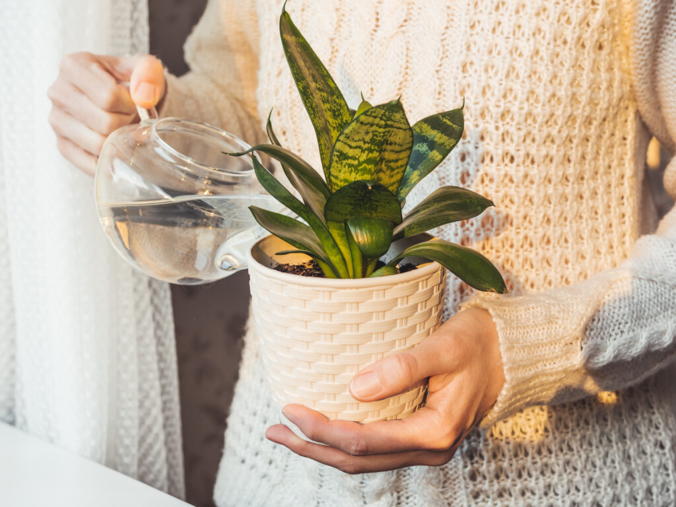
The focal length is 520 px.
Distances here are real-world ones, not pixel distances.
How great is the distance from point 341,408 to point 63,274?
44 centimetres

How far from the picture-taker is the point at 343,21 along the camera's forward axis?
1.81 feet

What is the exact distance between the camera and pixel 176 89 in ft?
2.13

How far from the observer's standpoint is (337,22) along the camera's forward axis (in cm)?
55

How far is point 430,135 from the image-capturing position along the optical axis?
32 cm

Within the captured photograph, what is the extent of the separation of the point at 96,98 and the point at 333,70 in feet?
0.80

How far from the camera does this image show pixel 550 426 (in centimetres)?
54

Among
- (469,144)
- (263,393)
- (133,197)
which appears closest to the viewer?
(133,197)

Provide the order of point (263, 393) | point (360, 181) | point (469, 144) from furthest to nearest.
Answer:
point (263, 393)
point (469, 144)
point (360, 181)

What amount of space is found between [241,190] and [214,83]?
1.30ft

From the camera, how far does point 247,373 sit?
0.67 m

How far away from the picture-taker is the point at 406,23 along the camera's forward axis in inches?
20.6

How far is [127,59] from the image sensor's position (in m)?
0.54

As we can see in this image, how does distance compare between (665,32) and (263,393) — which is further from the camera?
(263,393)

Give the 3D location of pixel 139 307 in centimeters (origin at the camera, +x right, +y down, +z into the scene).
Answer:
(-26, 7, 70)

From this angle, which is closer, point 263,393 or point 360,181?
point 360,181

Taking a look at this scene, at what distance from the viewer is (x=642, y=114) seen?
547 millimetres

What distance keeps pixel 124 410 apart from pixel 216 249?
0.37m

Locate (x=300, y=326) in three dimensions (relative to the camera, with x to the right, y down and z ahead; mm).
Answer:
(-22, 44, 315)

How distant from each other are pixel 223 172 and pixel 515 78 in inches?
11.3

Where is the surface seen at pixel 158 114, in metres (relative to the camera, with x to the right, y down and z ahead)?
(-0.21, -0.16, 0.62)

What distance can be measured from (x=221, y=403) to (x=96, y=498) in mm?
521

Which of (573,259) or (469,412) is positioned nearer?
(469,412)
